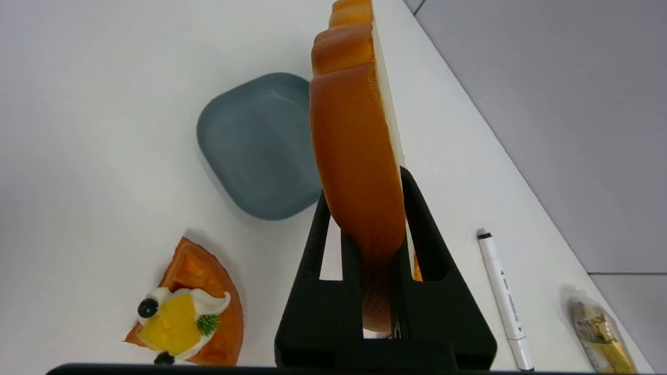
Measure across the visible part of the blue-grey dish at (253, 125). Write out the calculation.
Actual span ≈ 13.5 cm
Edge pixels: (249, 81), (266, 219)
Span in the image = √((266 - 249)² + (219 - 81)²) = 139 px
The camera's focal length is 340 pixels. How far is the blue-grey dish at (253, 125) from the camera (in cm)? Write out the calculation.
Depth = focal length × actual span / span in the image = 340 × 13.5 / 139 = 33.0 cm
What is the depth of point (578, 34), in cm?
31.1
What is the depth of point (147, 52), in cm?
32.8
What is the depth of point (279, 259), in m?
0.319
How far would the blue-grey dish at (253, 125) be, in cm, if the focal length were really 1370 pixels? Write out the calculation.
Depth = focal length × actual span / span in the image = 1370 × 13.5 / 139 = 133.1 cm
